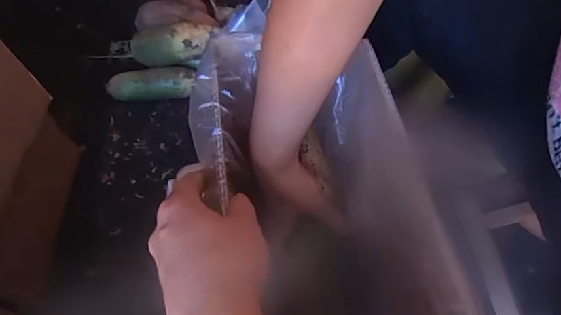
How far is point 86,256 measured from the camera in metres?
0.589

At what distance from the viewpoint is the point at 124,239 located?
2.055ft

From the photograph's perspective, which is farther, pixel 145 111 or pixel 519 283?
pixel 145 111

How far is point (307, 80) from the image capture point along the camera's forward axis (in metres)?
0.284

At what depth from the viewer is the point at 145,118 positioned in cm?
74.2

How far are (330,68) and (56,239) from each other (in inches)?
19.74

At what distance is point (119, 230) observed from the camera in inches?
24.76

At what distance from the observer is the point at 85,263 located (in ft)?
1.912

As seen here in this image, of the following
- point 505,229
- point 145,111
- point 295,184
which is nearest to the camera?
point 295,184

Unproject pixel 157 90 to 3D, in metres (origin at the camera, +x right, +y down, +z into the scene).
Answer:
(-0.222, -0.121, 0.722)

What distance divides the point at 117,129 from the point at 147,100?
3.00 inches

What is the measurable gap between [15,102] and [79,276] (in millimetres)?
253

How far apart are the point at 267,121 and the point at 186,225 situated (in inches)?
5.19

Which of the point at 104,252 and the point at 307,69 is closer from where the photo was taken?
the point at 307,69

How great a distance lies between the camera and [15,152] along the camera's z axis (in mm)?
541

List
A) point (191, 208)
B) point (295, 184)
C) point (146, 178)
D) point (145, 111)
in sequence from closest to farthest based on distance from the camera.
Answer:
point (191, 208), point (295, 184), point (146, 178), point (145, 111)

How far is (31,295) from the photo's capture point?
1.712 feet

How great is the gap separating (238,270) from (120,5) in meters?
1.002

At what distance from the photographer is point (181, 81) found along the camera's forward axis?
0.721m

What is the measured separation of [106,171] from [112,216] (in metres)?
0.087

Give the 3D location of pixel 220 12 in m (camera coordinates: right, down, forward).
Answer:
(-0.126, -0.304, 0.839)

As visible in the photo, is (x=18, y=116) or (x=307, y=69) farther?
(x=18, y=116)

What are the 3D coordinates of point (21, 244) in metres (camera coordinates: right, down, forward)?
(-0.354, 0.119, 0.548)
